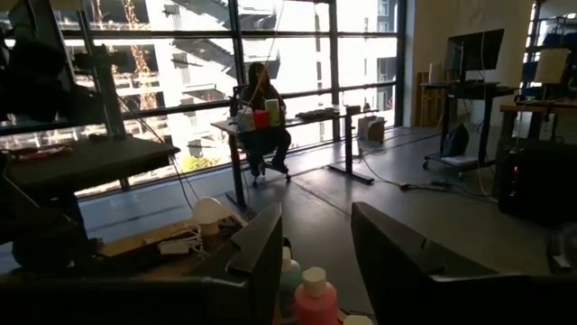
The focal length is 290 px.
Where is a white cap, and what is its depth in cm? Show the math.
Pixel: (315, 274)
Opposite edges: (303, 282), (325, 282)
Size in pixels = 325 - 303 = 22 px
True size ≈ 2.5 cm
Depth = focal length × true size / size in pixels = 290 × 2.5 / 22 = 33.0 cm
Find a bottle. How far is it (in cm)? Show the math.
Pixel: (315, 294)
Opposite edges: (295, 296), (336, 296)
Size in pixels = 336 - 295 = 41 px
True size ≈ 4.7 cm
Depth = focal length × true size / size in pixels = 290 × 4.7 / 41 = 33.2 cm
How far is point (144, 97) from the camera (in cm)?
331.2
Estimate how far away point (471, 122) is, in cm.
415.9
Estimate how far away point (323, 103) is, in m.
4.684
